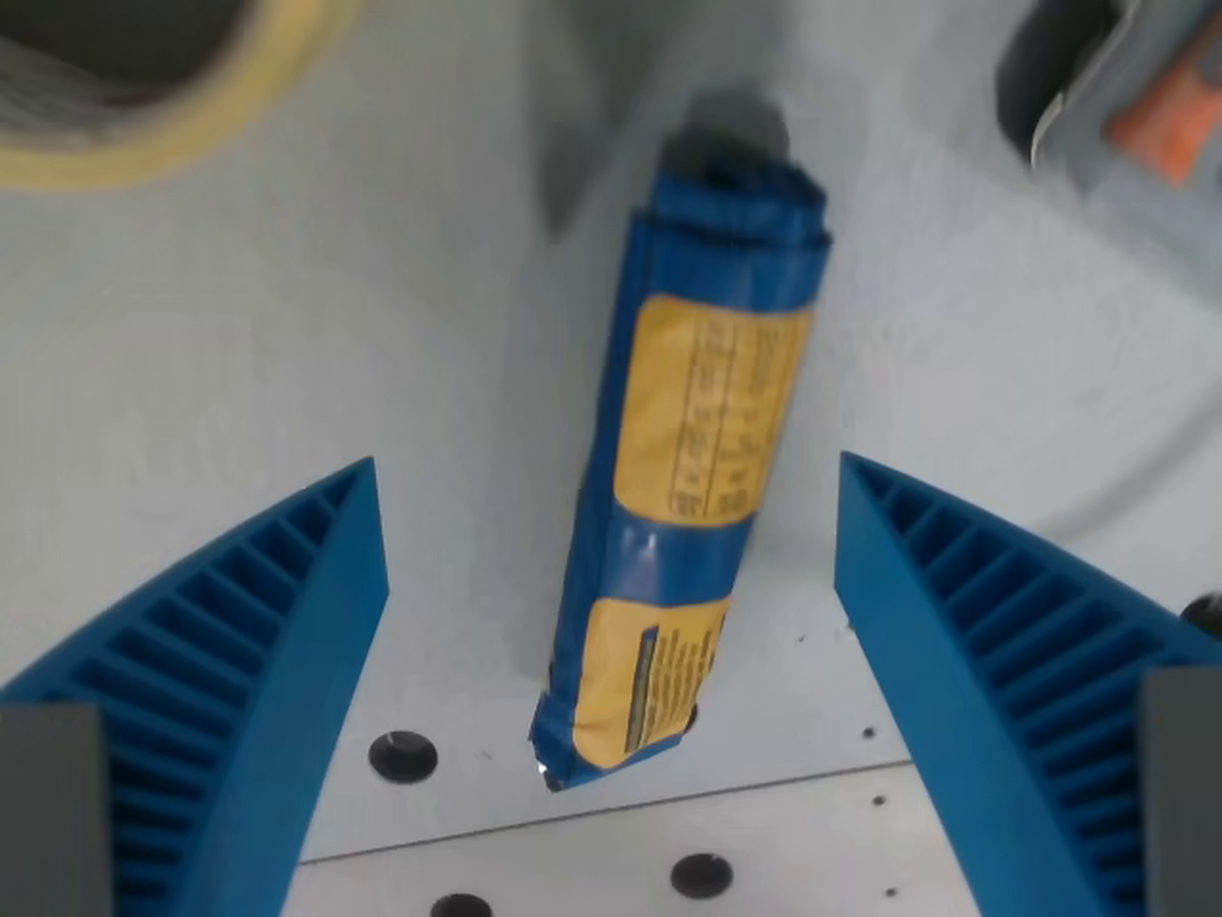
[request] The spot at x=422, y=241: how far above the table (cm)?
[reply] 0.0 centimetres
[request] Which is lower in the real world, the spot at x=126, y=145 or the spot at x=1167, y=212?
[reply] the spot at x=1167, y=212
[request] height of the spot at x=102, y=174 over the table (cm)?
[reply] 4.7 centimetres
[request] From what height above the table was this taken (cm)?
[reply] 23.6 centimetres
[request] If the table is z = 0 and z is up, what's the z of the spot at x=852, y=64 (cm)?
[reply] 0.0 centimetres
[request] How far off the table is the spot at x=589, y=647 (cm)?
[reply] 2.7 centimetres
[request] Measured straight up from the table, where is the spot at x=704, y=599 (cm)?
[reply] 2.7 centimetres
